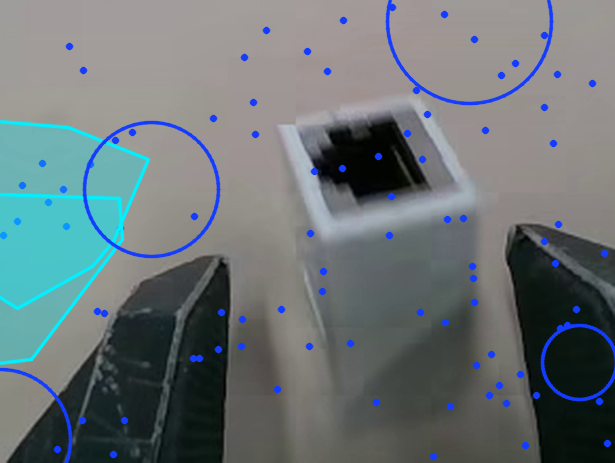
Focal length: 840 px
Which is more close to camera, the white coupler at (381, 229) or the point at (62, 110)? white coupler at (381, 229)
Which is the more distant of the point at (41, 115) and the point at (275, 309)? point at (41, 115)
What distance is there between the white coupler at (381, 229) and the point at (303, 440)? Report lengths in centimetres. 3.1
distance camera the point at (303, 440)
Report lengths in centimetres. 10.4
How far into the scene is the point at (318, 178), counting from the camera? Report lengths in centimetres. 9.9
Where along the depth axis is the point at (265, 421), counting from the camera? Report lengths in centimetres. 10.6
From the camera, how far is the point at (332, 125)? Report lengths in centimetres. 10.7
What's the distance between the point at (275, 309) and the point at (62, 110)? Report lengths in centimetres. 6.9
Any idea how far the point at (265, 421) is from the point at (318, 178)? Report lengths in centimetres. 3.2
